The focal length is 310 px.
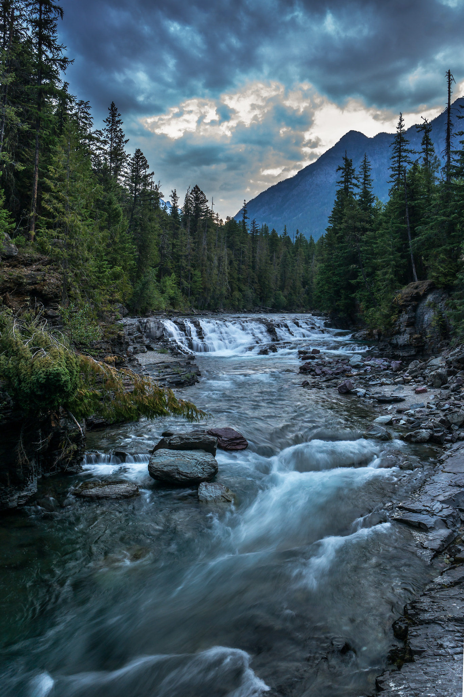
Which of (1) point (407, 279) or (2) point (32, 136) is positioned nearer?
(2) point (32, 136)

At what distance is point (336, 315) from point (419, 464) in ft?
120

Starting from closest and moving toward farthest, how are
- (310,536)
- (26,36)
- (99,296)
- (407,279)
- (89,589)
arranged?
(89,589) < (310,536) < (99,296) < (26,36) < (407,279)

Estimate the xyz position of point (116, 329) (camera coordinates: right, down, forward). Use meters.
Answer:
(-5.53, -0.90, 14.98)

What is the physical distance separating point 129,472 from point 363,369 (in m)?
15.6

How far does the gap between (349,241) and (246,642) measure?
1456 inches

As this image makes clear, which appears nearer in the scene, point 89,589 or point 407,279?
point 89,589

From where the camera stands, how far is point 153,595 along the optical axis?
14.7 ft

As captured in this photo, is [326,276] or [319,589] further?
[326,276]

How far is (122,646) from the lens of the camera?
3844 mm

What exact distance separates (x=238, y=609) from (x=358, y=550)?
2091 millimetres

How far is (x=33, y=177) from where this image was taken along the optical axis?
1916cm

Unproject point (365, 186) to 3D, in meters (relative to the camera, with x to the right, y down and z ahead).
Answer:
(17.69, -21.40, 41.47)

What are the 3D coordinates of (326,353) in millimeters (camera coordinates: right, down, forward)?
(7756, 378, 25859)

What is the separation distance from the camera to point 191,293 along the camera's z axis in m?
58.6

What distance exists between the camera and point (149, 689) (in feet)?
10.7

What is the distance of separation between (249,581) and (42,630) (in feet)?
9.10

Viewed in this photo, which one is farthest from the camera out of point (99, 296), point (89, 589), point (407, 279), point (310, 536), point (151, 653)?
point (407, 279)

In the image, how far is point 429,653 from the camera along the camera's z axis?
9.28 feet

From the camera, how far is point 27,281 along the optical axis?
11.1 meters

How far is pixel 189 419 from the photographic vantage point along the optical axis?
7117 mm

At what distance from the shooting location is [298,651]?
334 centimetres

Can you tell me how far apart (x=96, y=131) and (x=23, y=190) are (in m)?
15.6
